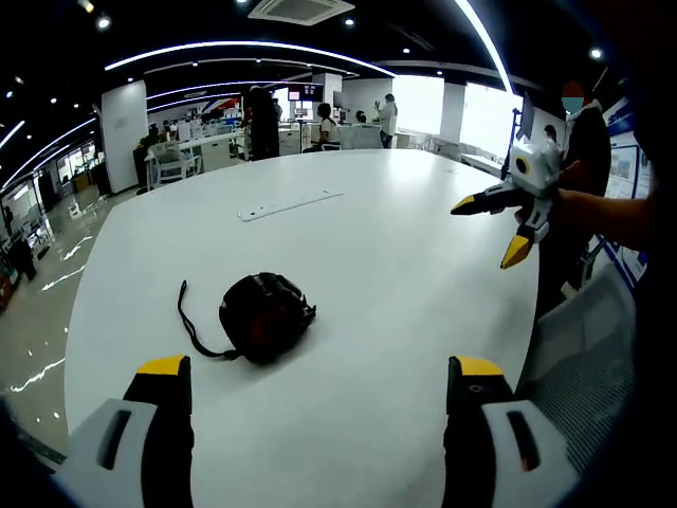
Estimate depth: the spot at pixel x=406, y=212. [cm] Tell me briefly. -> Estimated at 55.8 centimeters.
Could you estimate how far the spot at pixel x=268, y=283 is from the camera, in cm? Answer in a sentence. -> Its depth is about 20.4 centimeters.
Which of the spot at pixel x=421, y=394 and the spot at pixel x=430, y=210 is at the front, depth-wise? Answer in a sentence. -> That would be the spot at pixel x=421, y=394.
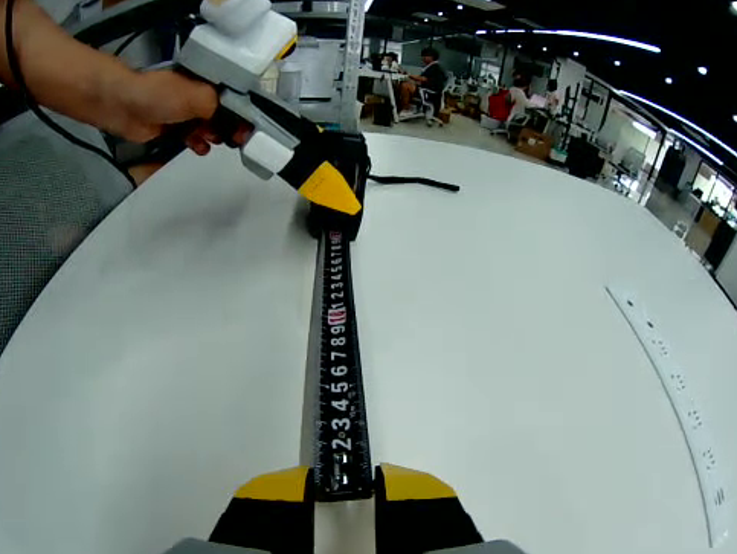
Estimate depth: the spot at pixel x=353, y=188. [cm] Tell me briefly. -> Estimated at 25.4 centimeters.
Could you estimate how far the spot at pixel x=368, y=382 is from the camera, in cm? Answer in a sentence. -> Its depth is about 17.0 centimeters.
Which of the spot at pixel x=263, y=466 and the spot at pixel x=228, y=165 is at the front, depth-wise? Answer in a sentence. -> That would be the spot at pixel x=263, y=466.
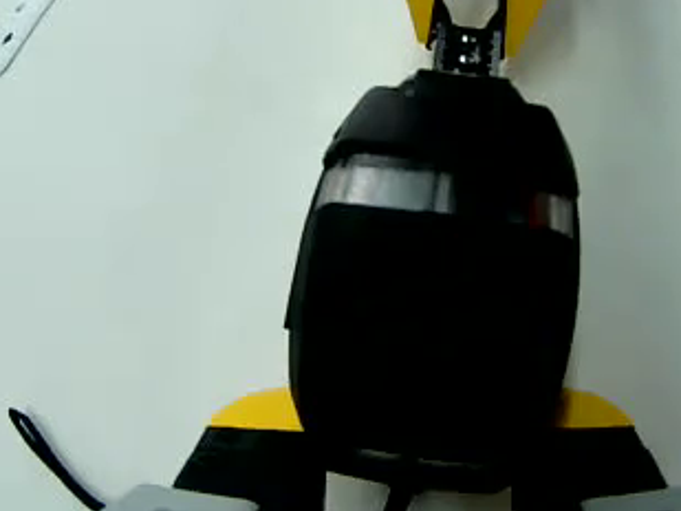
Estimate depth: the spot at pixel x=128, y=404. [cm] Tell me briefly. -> Estimated at 15.3 centimeters.
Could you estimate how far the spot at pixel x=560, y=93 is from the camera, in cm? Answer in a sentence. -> Its depth is about 16.1 centimeters.
